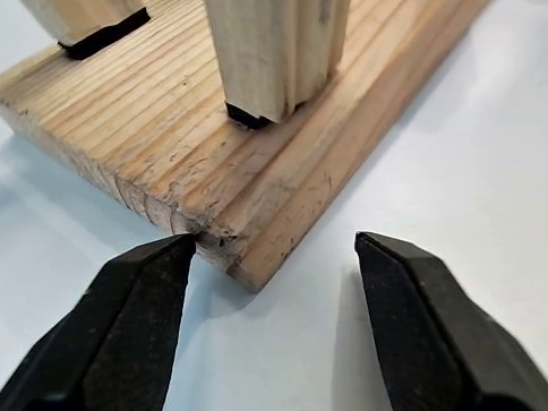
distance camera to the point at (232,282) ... 0.110 m
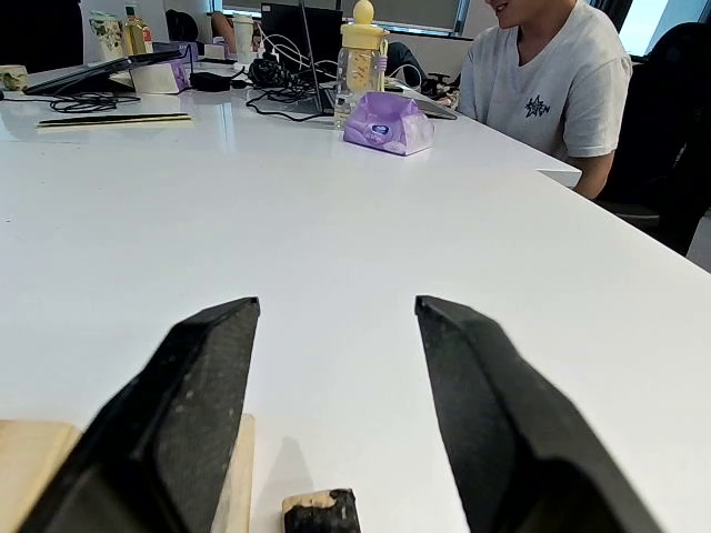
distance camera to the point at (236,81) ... 0.948 m
